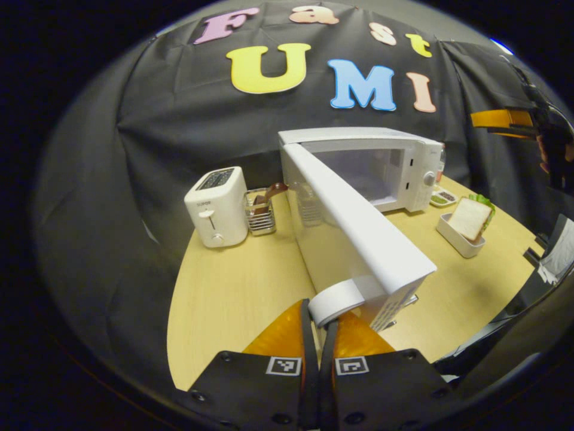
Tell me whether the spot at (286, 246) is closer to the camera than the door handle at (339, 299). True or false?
False.
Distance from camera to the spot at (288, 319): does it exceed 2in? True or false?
True.
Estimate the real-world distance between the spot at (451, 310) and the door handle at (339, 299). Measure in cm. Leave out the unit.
34.3
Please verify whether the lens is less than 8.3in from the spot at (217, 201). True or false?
False.
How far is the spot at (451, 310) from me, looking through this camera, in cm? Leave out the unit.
22.7
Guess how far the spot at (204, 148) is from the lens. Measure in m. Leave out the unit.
0.677
